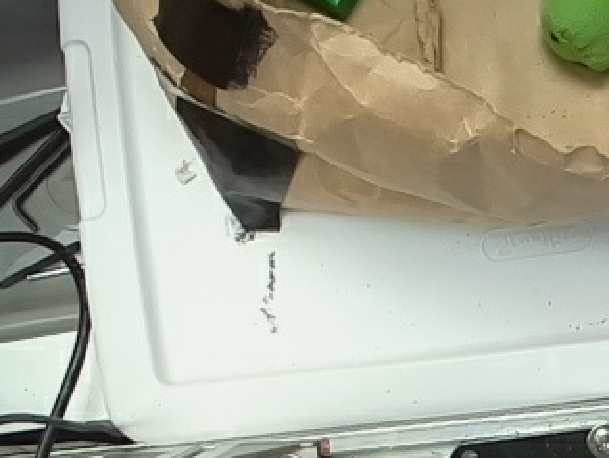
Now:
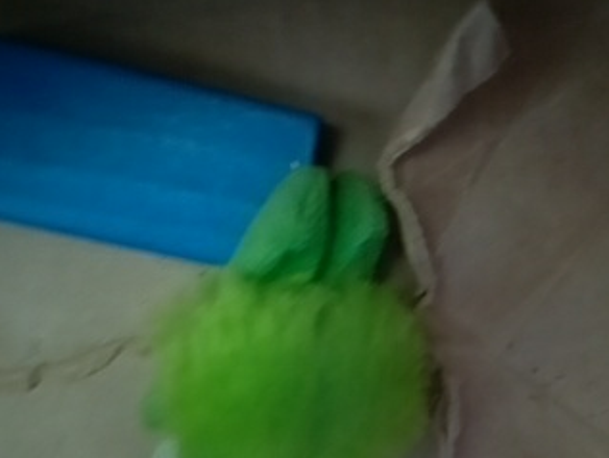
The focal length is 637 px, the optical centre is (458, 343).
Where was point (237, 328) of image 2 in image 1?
out of view
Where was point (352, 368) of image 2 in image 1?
out of view
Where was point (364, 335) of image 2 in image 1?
out of view
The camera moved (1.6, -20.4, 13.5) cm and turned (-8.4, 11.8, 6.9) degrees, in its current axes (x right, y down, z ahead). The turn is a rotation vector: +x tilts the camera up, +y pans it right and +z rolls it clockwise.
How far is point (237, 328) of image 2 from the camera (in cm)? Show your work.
Same point in image 1: out of view, so can't triangulate
Depth by eye ≈ 9.1 cm
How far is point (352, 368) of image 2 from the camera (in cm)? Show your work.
Same point in image 1: out of view, so can't triangulate
Depth by eye ≈ 9.5 cm
